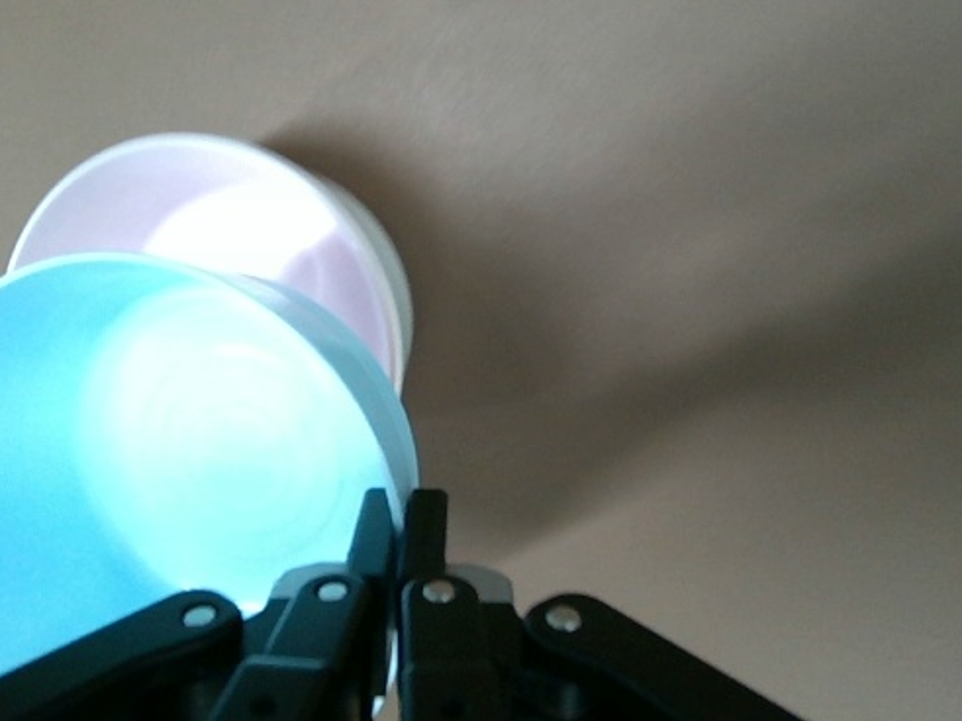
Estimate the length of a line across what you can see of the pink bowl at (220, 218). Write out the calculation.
True span ≈ 11.3 cm
Opposite edges: (55, 185), (411, 296)
Span in the image = √((411 - 55)² + (296 - 185)²) = 373 px
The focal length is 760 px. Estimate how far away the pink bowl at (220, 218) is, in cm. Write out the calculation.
Depth = focal length × true span / span in the image = 760 × 11.3 / 373 = 23.0 cm
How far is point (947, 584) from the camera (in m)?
0.225
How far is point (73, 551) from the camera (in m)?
0.181
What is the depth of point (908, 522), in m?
0.225
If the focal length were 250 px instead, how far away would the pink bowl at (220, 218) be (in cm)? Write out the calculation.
Depth = focal length × true span / span in the image = 250 × 11.3 / 373 = 7.6 cm
